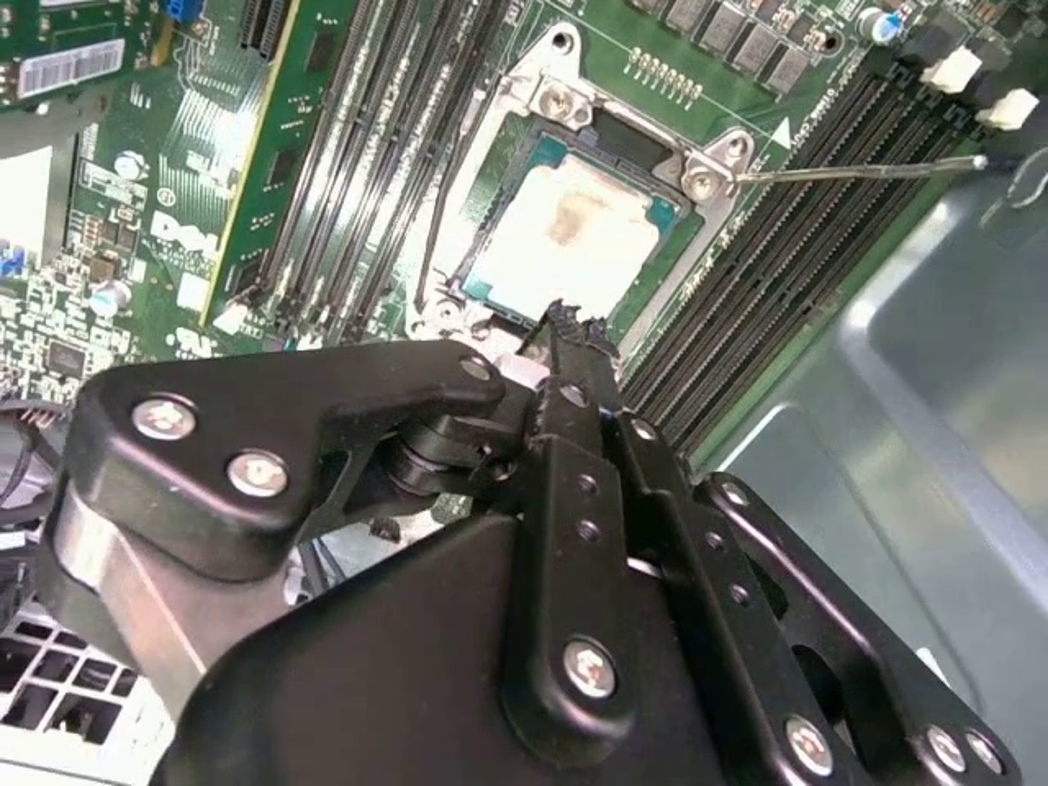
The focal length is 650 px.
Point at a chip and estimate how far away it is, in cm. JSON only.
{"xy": [67, 361], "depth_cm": 21.8}
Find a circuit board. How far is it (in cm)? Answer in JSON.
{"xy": [252, 203], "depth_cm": 16.1}
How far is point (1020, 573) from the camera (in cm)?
13.4
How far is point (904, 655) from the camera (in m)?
0.094
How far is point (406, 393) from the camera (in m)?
0.098
